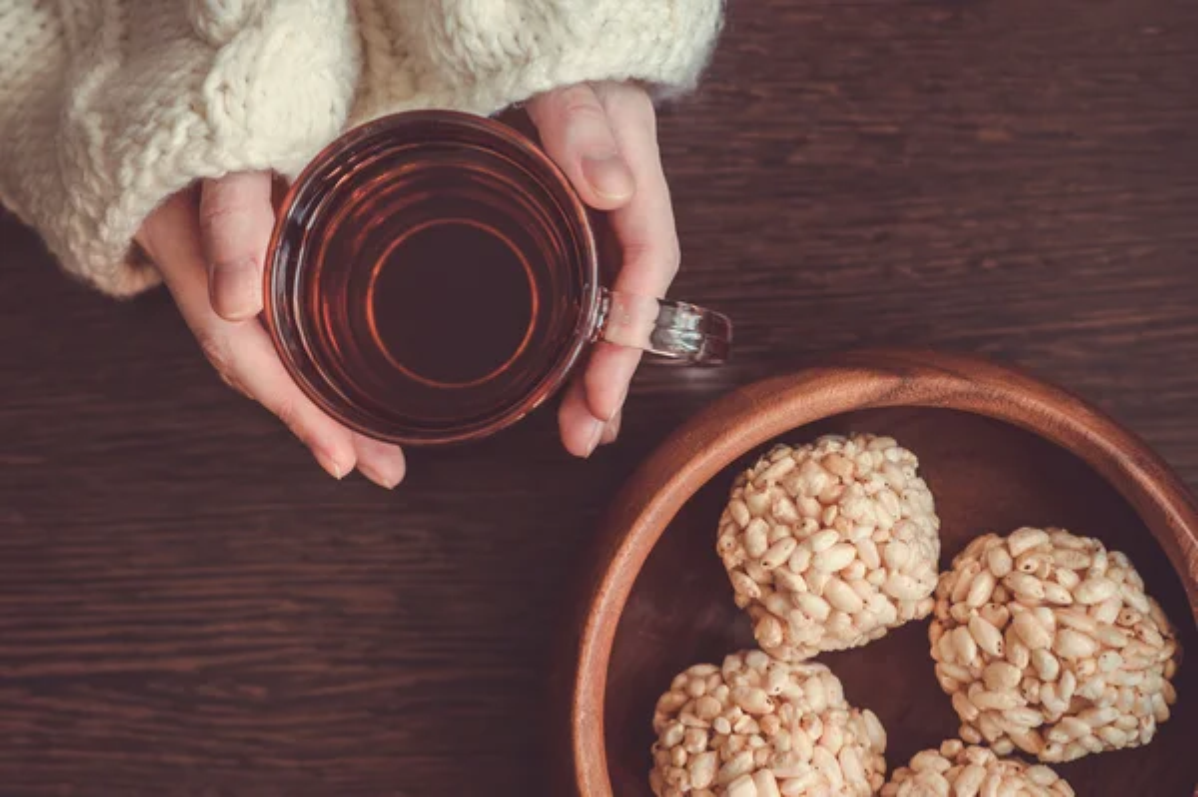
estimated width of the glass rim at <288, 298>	0.08 meters.
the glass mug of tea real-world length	0.12 meters.
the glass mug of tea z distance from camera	0.49 meters.
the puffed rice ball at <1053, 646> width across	0.07 meters.
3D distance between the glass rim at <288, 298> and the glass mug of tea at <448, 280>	0.05 meters.
